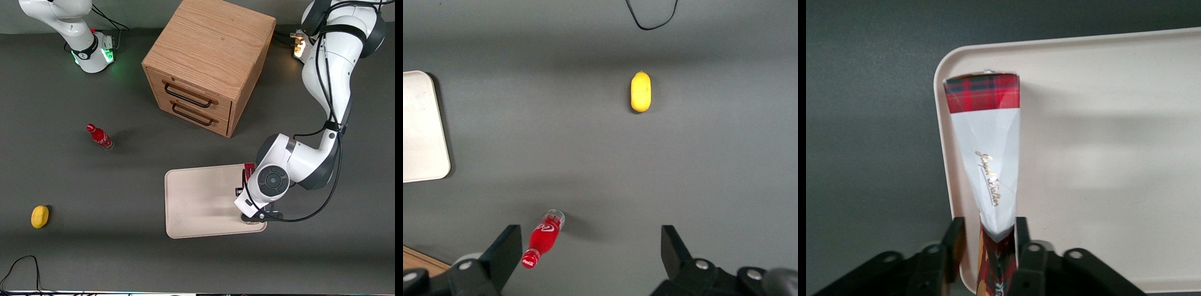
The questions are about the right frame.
Your fingertips get to the cream tray @ [1102, 123] if you move the hand 10.5 centimeters right, 6.7 centimeters up and 7.5 centimeters forward.
The distance from the camera to the red cookie box @ [985, 148] is 12.6 centimeters.
The up/down move of the end effector in its own frame that lines it up with the red cookie box @ [985, 148] is 5.9 centimeters up.
